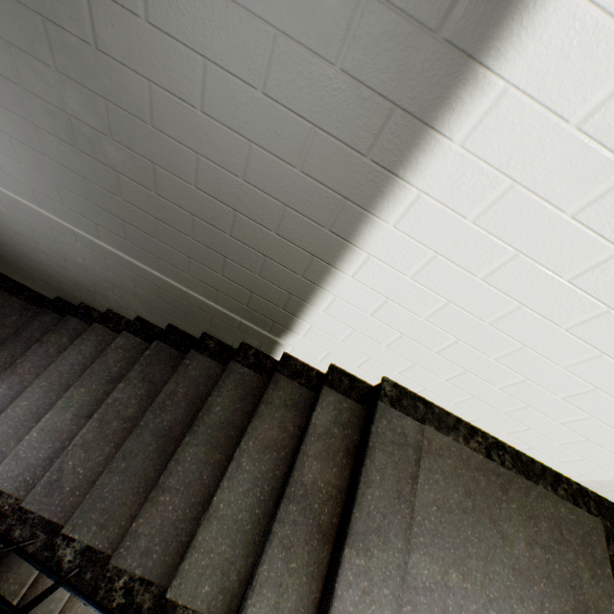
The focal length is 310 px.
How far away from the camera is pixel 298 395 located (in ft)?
6.68

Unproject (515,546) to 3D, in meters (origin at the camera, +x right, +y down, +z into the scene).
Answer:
(1.14, 1.31, 1.68)

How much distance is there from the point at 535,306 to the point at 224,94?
1.36 meters

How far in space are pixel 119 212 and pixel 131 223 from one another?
0.08 metres

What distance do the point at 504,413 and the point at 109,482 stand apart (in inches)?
90.5

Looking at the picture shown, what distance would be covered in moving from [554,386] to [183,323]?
7.78 ft

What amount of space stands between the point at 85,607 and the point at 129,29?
4233 millimetres

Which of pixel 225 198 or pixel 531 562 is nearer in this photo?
pixel 225 198

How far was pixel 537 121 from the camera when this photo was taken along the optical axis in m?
0.79

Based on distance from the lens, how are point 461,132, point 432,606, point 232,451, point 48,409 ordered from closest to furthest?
1. point 461,132
2. point 432,606
3. point 232,451
4. point 48,409

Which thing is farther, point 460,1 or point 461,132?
point 461,132

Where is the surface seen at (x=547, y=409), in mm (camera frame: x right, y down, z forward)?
(1261, 536, 1611)

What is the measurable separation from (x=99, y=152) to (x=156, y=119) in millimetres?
439

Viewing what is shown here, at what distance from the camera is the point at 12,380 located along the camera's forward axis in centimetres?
238

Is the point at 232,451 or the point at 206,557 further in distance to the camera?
the point at 232,451

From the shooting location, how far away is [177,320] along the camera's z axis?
2.42m

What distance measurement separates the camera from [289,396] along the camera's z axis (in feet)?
6.59

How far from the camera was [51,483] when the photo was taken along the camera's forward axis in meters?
1.79

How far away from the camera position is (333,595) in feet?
4.24

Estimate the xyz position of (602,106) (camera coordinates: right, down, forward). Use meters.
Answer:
(0.70, -0.47, 0.72)

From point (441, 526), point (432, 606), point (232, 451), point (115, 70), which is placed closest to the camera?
point (115, 70)

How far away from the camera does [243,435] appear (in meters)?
1.81

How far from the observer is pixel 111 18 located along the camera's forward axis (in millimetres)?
966
